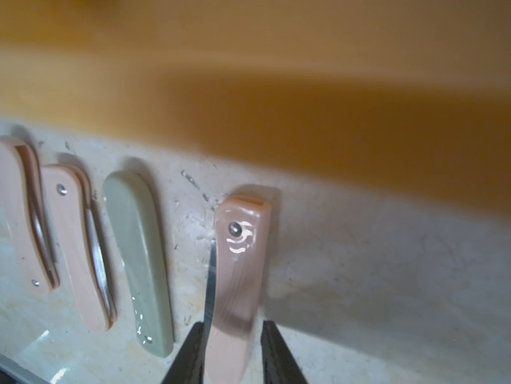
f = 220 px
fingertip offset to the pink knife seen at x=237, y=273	Right 0 mm, then up 27 mm, then forward 0 mm
